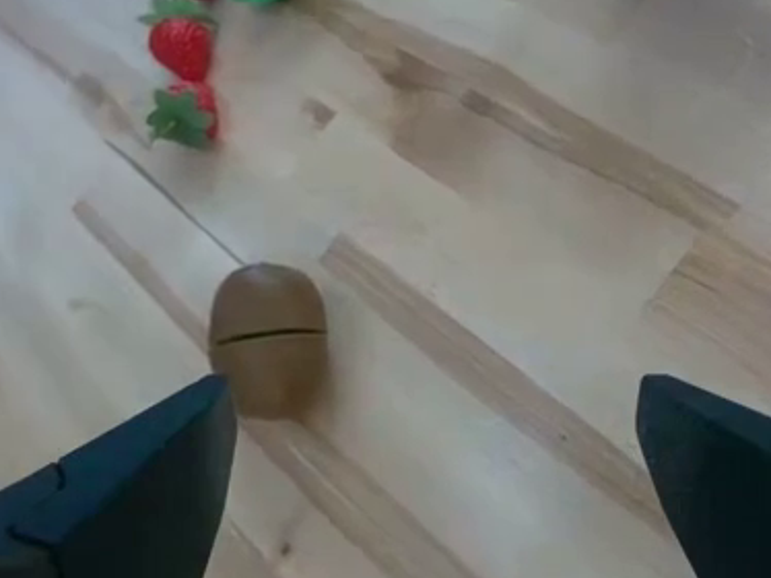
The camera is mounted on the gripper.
- is the brown kiwi thinner than 4.1 in across
- Yep.
- Along the viewing direction, how far away is the brown kiwi?
- 10.4 in.
